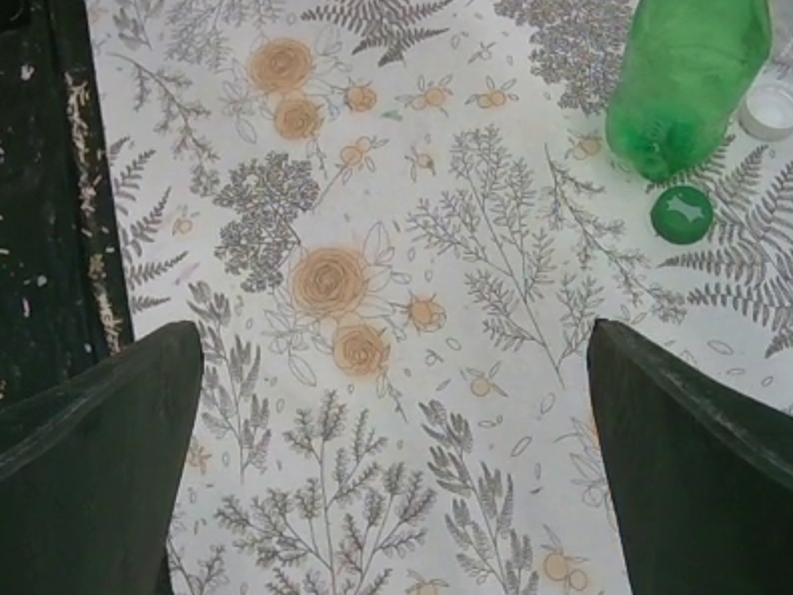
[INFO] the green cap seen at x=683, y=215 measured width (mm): 30
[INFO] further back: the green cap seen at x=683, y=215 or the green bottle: green cap
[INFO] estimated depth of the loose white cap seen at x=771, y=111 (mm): 428
